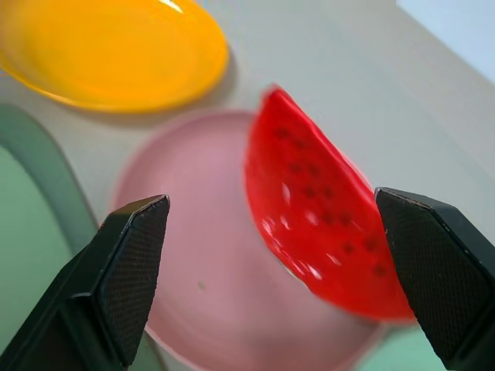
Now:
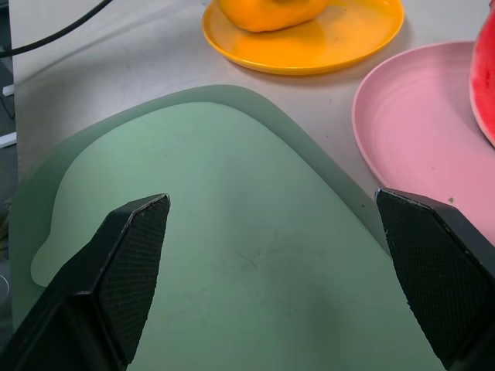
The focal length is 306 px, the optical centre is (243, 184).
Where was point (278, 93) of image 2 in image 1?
[67, 127]
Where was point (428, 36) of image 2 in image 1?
[246, 94]
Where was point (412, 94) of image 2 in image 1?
[207, 156]
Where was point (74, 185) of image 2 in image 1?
out of view
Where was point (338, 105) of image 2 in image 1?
[130, 155]
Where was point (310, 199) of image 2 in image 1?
[52, 273]
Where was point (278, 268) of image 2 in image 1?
out of view
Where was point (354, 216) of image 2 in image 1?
hidden
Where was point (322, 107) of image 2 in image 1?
[112, 154]
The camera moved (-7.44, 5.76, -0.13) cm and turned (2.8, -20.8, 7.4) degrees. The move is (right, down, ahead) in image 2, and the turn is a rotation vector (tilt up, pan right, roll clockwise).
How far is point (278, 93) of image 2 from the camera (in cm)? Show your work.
In image 1: (67, 127)
Lens distortion: small
Without the rotation = (67, 127) rotated by (-2.8, 20.8, -7.4) degrees = (190, 162)
Parallax in x = 190 - 278 = -88 px
Pixels from centre = 190 - 243 = -53 px
Depth = (focal length · move right - pixels from centre · move ahead) / parallax = (306 · (-7.44) - (-53) · (-0.13)) / (-88) = (-2276.64 - 6.89) / (-88) = -2283.53 / (-88) = 25.9 cm
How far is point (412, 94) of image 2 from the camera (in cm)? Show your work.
In image 1: (207, 156)
Lens distortion: small
Without the rotation = (207, 156) rotated by (-2.8, 20.8, -7.4) degrees = (317, 168)
Parallax in x = 317 - 412 = -95 px
Pixels from centre = 317 - 243 = 74 px
Depth = (focal length · move right - pixels from centre · move ahead) / parallax = (306 · (-7.44) - 74 · (-0.13)) / (-95) = (-2276.64 - (-9.62)) / (-95) = -2267.02 / (-95) = 23.9 cm
